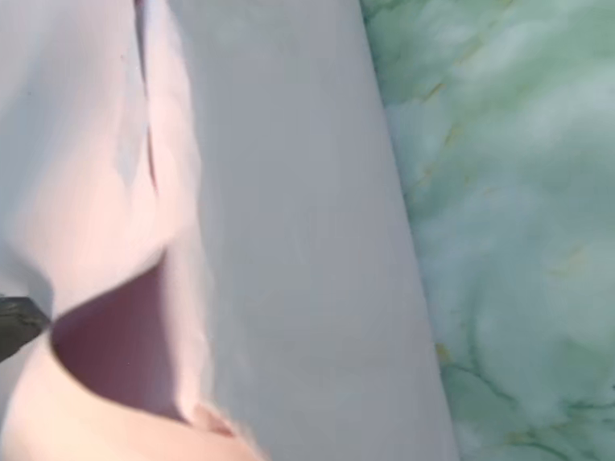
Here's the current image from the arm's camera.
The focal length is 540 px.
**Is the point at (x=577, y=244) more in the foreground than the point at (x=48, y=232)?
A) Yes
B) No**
A

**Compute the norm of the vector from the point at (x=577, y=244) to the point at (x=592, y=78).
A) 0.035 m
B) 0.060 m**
A

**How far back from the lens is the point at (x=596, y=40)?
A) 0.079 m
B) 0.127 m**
B

